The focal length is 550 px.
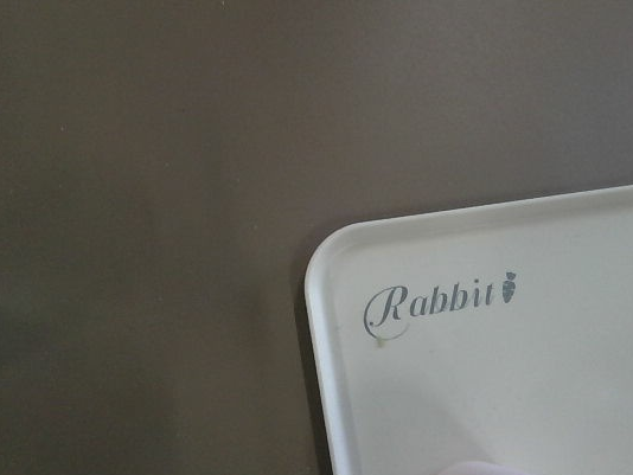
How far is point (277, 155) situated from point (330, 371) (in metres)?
0.12

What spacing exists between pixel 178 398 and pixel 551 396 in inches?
7.80

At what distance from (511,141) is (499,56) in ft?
0.17

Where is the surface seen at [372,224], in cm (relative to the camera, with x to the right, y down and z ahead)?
(3.0, -0.7, 29.4)

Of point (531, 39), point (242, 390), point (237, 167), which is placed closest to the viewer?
point (242, 390)

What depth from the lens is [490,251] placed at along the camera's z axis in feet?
1.00

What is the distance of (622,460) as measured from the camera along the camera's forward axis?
287 mm

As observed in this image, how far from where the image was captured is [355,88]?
32.0 centimetres

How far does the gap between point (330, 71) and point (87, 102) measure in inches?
5.40

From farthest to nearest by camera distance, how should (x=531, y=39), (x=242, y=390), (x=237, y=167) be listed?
1. (x=531, y=39)
2. (x=237, y=167)
3. (x=242, y=390)

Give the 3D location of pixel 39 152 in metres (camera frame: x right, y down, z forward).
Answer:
(-0.151, -0.046, 0.306)

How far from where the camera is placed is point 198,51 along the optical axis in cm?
32.0

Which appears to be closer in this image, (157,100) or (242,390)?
(242,390)

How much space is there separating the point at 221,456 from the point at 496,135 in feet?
0.76

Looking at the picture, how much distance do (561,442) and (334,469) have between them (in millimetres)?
122

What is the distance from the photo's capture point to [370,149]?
0.31m

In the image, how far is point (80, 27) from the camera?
0.32 meters

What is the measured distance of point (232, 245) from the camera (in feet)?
0.99

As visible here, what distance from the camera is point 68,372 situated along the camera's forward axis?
286 mm

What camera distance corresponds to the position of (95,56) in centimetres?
31.7

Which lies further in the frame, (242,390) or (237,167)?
(237,167)

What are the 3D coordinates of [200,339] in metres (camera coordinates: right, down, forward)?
(-0.061, 0.054, 0.292)
